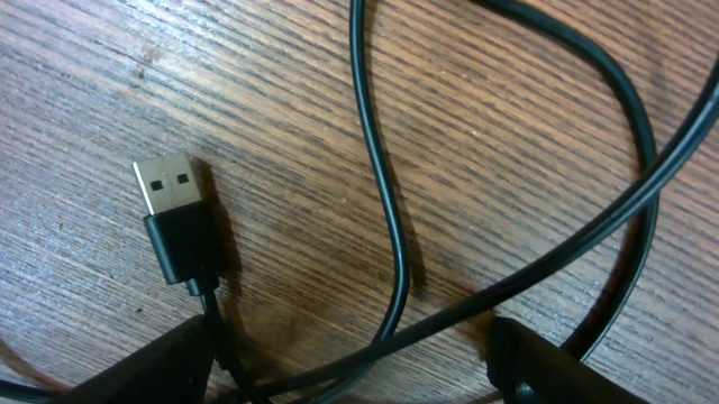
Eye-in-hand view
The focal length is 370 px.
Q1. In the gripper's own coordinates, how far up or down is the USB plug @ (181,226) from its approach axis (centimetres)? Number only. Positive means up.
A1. 2.9

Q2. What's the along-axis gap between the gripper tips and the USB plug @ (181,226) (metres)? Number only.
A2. 0.006

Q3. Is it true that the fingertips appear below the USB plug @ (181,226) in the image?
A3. yes

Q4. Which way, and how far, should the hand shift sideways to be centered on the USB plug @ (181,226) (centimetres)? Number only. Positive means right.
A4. -4.3

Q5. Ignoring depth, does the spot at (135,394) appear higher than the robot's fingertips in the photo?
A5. no

